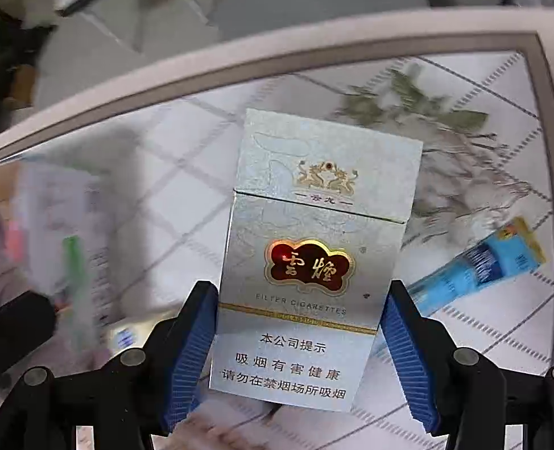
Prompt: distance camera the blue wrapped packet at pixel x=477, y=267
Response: Its depth is about 21.0 centimetres.

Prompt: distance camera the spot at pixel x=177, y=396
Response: Its depth is about 7.1 centimetres.

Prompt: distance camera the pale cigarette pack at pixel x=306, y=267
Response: Its depth is about 10.8 centimetres.

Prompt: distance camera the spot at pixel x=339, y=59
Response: Its depth is about 25.9 centimetres.

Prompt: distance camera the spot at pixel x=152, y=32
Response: Its depth is about 117.0 centimetres.

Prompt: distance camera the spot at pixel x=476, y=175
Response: Its depth is about 22.9 centimetres.

